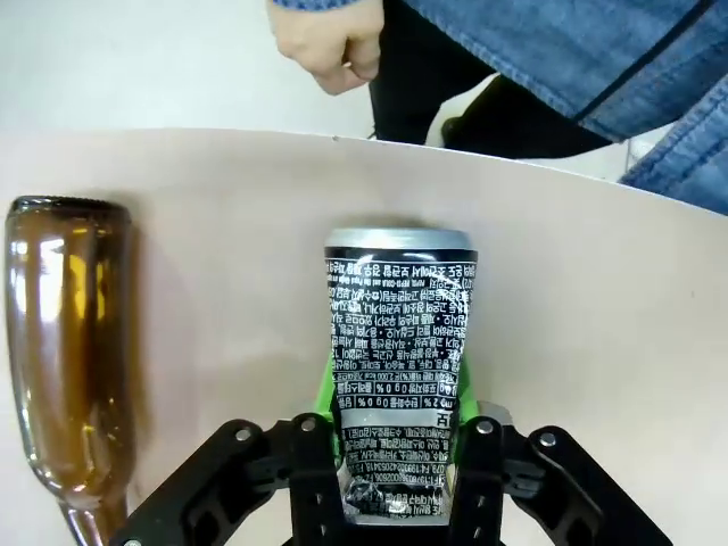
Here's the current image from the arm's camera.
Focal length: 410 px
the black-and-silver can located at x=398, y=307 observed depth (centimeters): 12
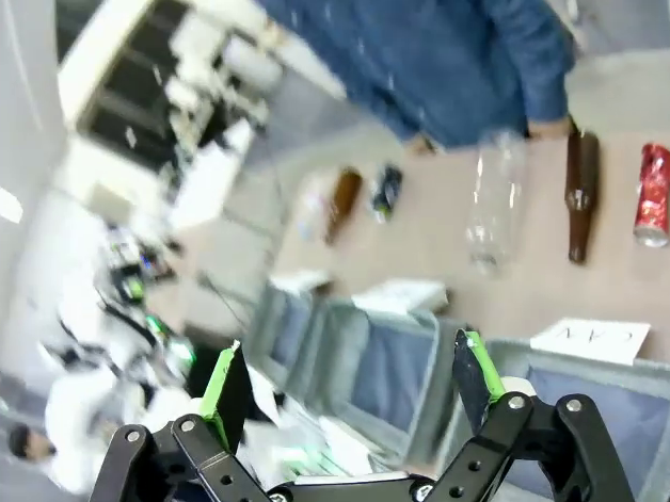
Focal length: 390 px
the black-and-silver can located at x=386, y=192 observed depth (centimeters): 82
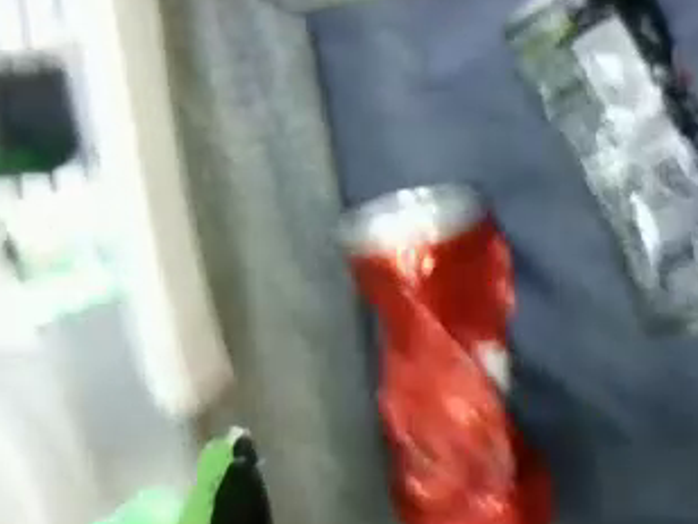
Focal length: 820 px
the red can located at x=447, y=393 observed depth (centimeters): 27
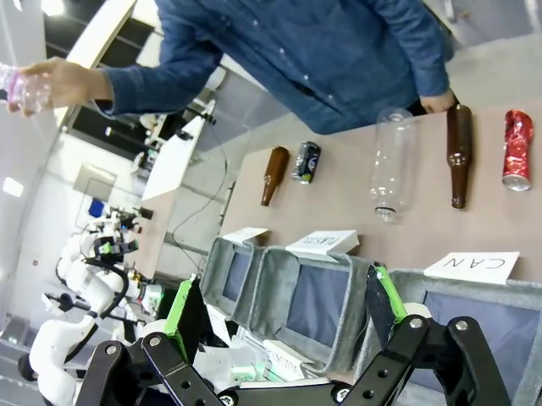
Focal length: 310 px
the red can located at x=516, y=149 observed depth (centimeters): 37
